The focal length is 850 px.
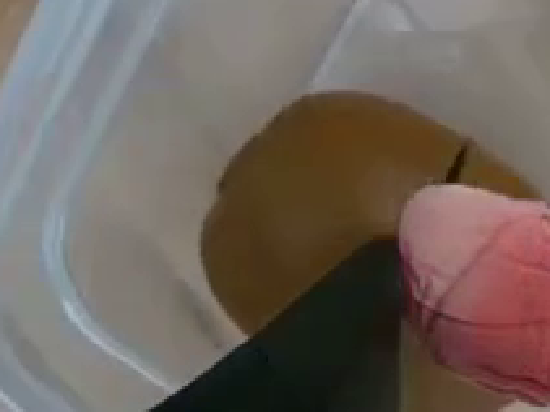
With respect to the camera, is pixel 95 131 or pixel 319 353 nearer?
pixel 319 353

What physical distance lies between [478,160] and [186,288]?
3.35 inches

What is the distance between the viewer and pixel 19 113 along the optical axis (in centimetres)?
20.2

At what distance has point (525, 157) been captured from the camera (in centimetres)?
16.9

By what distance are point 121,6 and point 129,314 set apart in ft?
0.234

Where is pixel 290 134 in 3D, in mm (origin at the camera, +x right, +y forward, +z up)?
(3, 144, 12)

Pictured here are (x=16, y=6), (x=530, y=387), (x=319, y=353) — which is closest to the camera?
(x=319, y=353)

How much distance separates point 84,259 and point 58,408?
0.040m

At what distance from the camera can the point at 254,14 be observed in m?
0.179

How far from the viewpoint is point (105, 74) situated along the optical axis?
0.195m

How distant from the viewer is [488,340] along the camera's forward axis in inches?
3.74

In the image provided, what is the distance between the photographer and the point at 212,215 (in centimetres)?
15.3

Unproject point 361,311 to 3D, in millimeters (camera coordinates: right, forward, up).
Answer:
(9, 83, -10)

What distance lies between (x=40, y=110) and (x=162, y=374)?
0.067 meters

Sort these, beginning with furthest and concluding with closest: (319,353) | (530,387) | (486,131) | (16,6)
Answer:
(16,6), (486,131), (530,387), (319,353)

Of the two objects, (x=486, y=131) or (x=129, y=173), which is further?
(x=129, y=173)

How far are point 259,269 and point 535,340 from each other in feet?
0.202

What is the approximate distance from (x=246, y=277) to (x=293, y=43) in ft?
0.184

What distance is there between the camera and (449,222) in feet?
0.329

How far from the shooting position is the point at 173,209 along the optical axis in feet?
0.654

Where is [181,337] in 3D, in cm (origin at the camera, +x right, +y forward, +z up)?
(-2.0, 20.8, -3.0)

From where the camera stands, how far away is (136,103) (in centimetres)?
19.4
